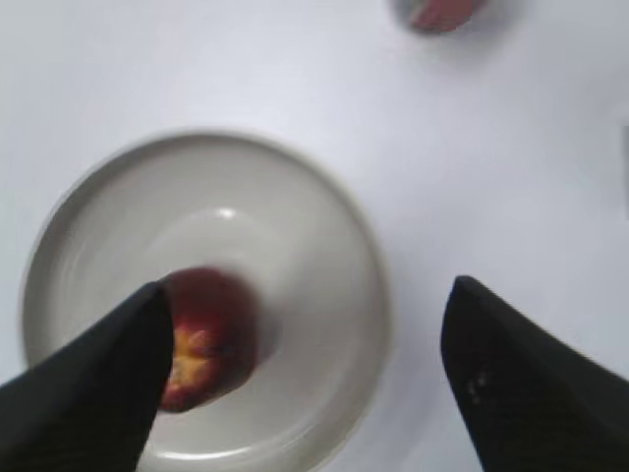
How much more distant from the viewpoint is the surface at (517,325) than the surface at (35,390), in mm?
Approx. 23 millimetres.
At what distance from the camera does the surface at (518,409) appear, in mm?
Approx. 88 millimetres.
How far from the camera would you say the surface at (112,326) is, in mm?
Approx. 93 millimetres.
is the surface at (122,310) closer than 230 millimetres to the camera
Yes.
